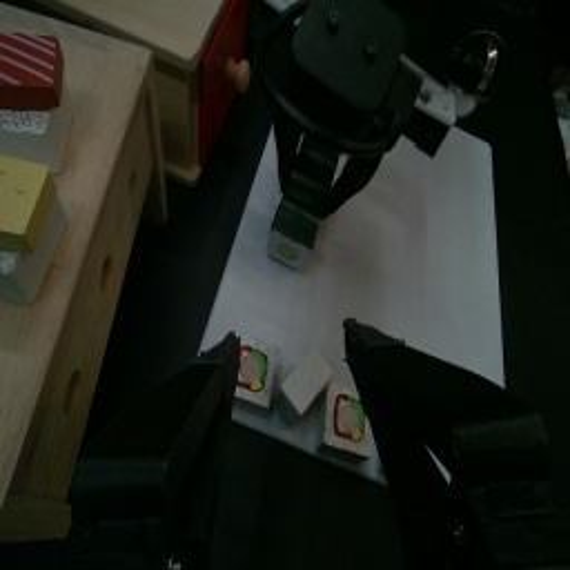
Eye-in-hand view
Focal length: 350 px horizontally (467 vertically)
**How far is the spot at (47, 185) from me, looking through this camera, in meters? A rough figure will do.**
0.13 m.

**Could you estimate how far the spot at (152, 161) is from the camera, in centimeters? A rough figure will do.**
26 cm.

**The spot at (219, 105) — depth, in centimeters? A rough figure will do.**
32 cm.

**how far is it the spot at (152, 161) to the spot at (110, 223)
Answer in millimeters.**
80 mm.

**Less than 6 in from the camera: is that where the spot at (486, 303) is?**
No.

